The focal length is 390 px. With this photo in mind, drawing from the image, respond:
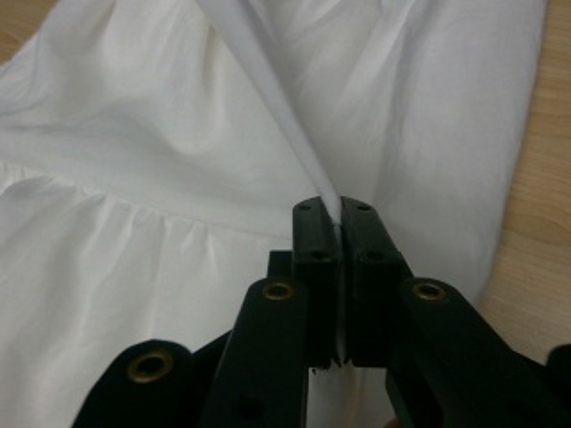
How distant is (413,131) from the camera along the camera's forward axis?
0.611 ft

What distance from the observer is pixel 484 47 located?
0.656ft

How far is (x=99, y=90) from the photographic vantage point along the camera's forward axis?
27.0 centimetres

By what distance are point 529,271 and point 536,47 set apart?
12.5cm

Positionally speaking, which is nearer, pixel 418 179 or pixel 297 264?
pixel 297 264

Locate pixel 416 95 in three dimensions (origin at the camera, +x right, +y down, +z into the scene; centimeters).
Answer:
(6.7, -6.0, 19.5)

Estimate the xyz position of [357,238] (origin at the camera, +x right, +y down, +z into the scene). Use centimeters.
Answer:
(1.7, 0.6, 8.9)

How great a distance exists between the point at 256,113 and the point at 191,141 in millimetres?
41

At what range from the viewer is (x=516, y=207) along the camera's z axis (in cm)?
16.3

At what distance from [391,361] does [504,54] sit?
0.186m

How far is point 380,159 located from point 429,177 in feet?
0.079

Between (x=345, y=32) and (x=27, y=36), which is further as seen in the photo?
(x=27, y=36)

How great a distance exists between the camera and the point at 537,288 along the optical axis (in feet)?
0.477

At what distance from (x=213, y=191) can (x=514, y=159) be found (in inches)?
5.70

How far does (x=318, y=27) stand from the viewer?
236mm

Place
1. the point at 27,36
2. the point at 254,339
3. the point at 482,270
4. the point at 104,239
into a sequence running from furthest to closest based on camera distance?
the point at 27,36 → the point at 104,239 → the point at 482,270 → the point at 254,339

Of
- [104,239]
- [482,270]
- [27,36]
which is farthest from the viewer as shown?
[27,36]

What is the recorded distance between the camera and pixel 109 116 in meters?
0.252

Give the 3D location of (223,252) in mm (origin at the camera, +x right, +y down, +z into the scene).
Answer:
(-29, 18, 186)

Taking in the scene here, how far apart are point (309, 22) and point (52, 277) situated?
0.680 ft

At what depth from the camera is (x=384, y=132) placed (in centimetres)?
19.2

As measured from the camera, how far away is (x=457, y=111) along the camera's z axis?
18.7 centimetres
